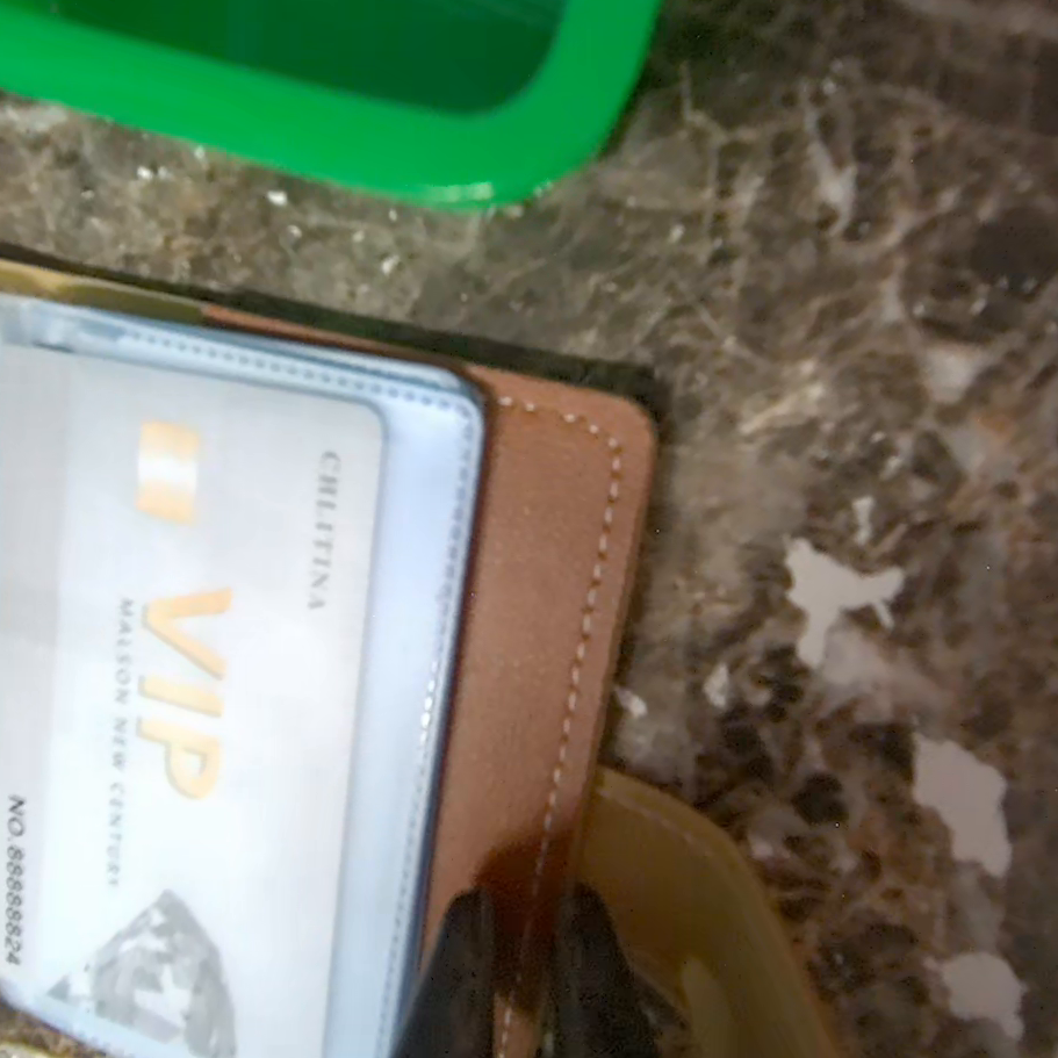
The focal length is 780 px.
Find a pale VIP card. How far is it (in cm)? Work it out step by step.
Location: (187, 495)
Endpoints: (131, 1027), (194, 375)
Size in pixels = √((194 − 131)² + (1027 − 375)²) = 655 px
True size ≈ 8.5 cm
Depth = focal length × true size / size in pixels = 780 × 8.5 / 655 = 10.1 cm
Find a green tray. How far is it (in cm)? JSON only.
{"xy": [380, 30], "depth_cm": 9.1}
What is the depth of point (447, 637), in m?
0.089
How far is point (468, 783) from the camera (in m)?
0.092
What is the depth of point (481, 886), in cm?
9.3
